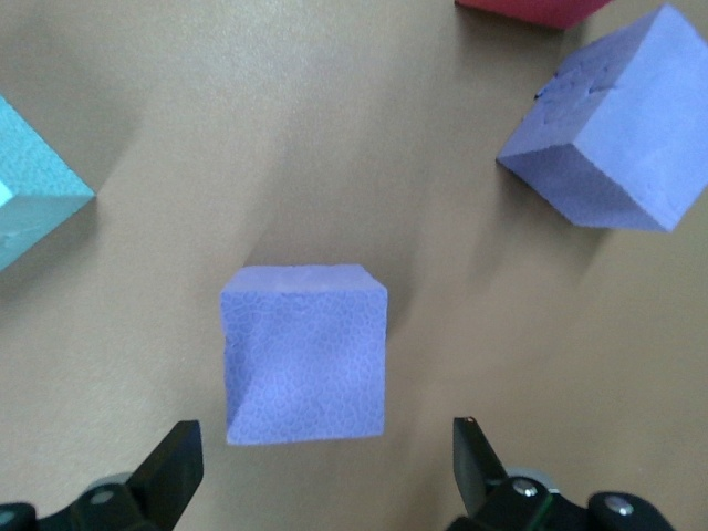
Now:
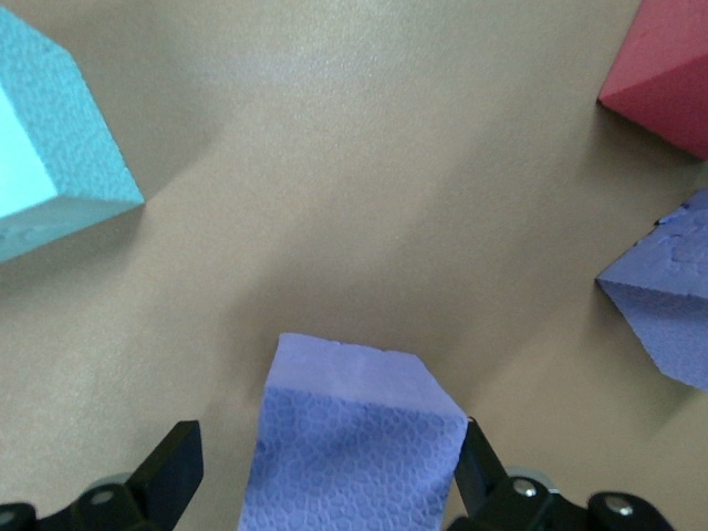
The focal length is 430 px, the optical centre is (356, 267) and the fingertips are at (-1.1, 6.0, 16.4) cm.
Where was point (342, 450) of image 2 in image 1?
[291, 332]
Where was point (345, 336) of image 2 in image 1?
[297, 262]
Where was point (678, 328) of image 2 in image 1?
[560, 177]
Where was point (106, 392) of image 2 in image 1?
[115, 359]
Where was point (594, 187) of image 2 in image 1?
[473, 80]
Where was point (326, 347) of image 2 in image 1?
[279, 270]
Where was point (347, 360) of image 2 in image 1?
[295, 273]
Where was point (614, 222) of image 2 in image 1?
[499, 106]
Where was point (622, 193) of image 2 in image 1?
[499, 78]
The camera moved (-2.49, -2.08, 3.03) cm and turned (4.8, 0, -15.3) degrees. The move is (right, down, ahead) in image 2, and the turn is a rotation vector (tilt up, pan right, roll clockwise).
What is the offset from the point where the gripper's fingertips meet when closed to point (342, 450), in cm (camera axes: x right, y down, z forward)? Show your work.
Same point in image 1: (291, 332)
Lens distortion: small
With the camera's turn undone = (291, 332) rotated by (-4.8, 0, 15.3) degrees = (270, 349)
Parallax in y = 349 - 450 = -101 px
Pixels from centre = 349 - 267 = 82 px
Depth = (focal length · move down - pixels from centre · move ahead) / parallax = (430 · (-2.08) - 82 · 3.03) / (-101) = (-894.4 - 248.46) / (-101) = -1142.86 / (-101) = 11.3 cm
Right of the camera = (x - centre x) · depth / focal length = (342 - 356) · 11.3 / 430 = -0.4 cm
Down from the camera = (y - centre y) · depth / focal length = (450 - 267) · 11.3 / 430 = 4.8 cm
Offset = (right, down, depth) - fingertips = (-0.4, 4.8, 11.3) - (-1.1, 6.0, 16.4) = (0.7, -1.2, -5.1) cm
Between the fingers? maybe
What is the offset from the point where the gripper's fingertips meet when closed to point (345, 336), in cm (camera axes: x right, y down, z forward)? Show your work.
Same point in image 1: (297, 262)
Lens distortion: small
With the camera's turn undone = (297, 262) rotated by (-4.8, 0, 15.3) degrees = (296, 282)
Parallax in y = 282 - 336 = -54 px
Pixels from centre = 282 - 267 = 15 px
Depth = (focal length · move down - pixels from centre · move ahead) / parallax = (430 · (-2.08) - 15 · 3.03) / (-54) = (-894.4 - 45.45) / (-54) = -939.85 / (-54) = 17.4 cm
Right of the camera = (x - centre x) · depth / focal length = (345 - 356) · 17.4 / 430 = -0.4 cm
Down from the camera = (y - centre y) · depth / focal length = (336 - 267) · 17.4 / 430 = 2.8 cm
Offset = (right, down, depth) - fingertips = (-0.4, 2.8, 17.4) - (-1.1, 6.0, 16.4) = (0.7, -3.2, 1.0) cm
Between the fingers? no
